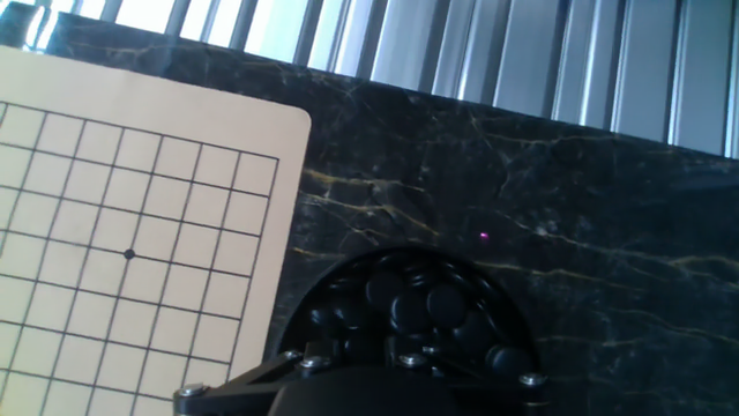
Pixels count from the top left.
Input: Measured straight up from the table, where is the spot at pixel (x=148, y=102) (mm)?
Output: 0
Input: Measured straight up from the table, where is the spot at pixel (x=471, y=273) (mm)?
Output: 48
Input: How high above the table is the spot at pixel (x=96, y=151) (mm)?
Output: 0
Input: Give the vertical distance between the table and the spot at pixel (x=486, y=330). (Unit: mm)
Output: 48
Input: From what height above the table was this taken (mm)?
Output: 306
